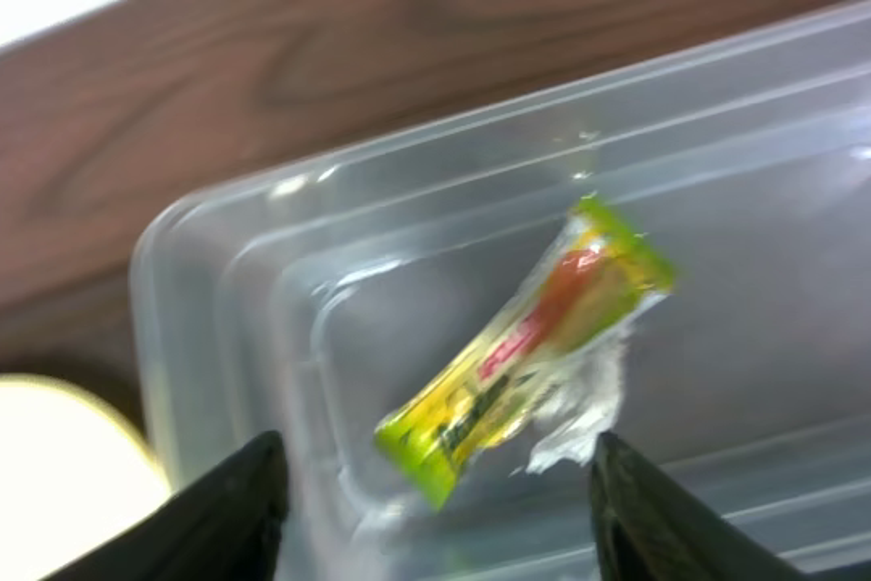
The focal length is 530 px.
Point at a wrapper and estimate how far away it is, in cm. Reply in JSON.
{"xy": [600, 276], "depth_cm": 19.7}
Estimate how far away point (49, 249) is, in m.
0.269
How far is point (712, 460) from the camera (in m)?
0.216
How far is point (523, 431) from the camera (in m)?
0.220
